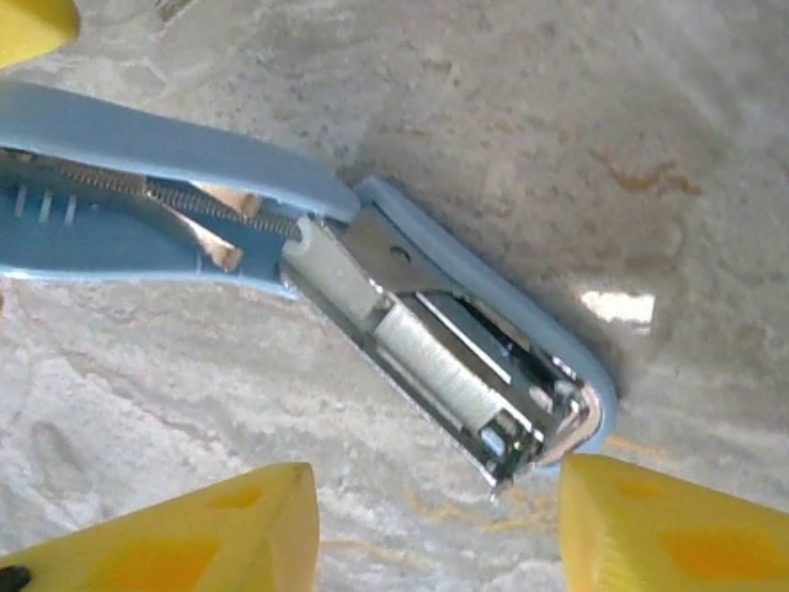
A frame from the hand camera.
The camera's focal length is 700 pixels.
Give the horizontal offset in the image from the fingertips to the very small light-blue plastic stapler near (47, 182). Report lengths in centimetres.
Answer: 5.6cm left.
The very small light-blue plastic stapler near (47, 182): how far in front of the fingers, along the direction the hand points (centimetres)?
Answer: 2.4cm.
